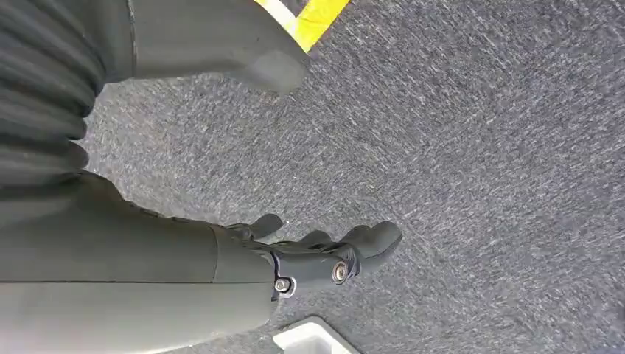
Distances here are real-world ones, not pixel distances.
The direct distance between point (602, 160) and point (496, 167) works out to 18.0 centimeters.
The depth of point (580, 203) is 65.5 centimeters.
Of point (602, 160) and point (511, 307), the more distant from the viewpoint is point (511, 307).
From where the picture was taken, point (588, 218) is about 66.7 centimeters away.
